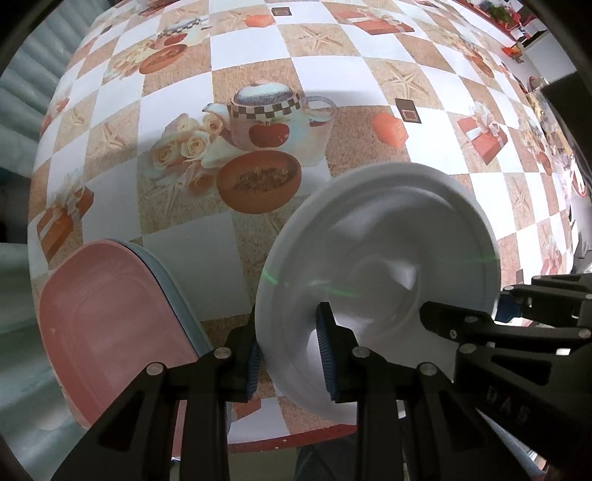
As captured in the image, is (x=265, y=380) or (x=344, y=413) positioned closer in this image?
(x=344, y=413)

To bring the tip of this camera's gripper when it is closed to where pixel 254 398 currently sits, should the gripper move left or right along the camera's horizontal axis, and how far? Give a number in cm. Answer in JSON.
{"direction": "left", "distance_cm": 2.5}

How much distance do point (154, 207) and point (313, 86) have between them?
14.3 centimetres

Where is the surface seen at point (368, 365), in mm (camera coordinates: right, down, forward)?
(26, 38, 66)

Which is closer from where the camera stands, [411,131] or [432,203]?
[432,203]

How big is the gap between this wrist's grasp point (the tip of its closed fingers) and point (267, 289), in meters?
0.049

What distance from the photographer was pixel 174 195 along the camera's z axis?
0.131 meters

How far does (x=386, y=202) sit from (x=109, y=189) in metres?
0.187

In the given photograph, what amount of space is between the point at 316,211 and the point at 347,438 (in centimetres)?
17.3

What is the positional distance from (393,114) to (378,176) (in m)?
0.103

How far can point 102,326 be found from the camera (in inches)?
4.76

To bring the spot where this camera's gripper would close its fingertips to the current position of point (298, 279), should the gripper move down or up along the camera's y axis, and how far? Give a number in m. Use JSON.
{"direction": "up", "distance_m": 0.022}

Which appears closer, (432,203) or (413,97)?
(432,203)

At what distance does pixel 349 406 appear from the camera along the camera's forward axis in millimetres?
89

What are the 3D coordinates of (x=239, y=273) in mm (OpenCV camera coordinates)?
(-31, 14, 133)

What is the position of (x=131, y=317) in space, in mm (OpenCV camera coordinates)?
(-108, 45, 123)

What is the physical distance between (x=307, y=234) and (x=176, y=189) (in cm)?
9.7

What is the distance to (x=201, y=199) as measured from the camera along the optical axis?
0.133 meters

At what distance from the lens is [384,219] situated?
110mm

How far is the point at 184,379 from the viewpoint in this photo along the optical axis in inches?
2.58

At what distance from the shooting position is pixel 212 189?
133 millimetres

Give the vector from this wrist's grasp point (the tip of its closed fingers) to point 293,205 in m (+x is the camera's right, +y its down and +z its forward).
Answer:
(0.002, -0.063, 0.005)

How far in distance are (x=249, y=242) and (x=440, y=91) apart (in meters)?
0.227

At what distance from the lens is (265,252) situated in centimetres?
13.4

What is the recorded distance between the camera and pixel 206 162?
133 millimetres
